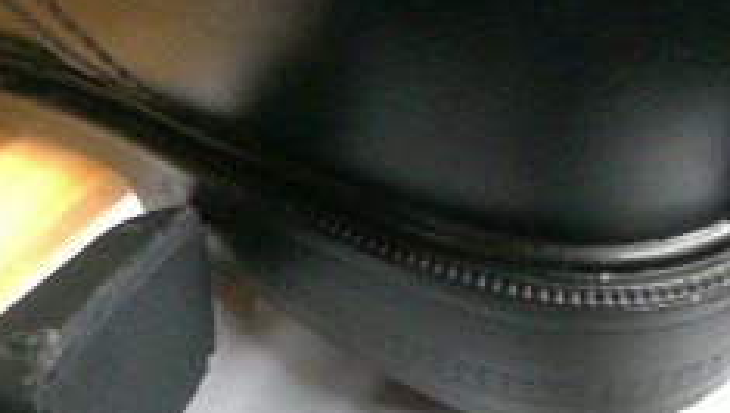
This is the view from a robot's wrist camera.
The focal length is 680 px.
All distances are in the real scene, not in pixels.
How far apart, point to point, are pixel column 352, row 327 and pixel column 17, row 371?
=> As the crow flies, pixel column 352, row 327 to pixel column 17, row 371 is 39 mm.
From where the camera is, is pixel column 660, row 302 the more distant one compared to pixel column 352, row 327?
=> nope
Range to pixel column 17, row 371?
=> The range from the camera to pixel column 17, row 371 is 63 mm.
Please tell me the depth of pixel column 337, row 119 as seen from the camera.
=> The scene depth at pixel column 337, row 119 is 72 mm.
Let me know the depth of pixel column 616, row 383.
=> Pixel column 616, row 383 lies at roughly 77 mm from the camera.
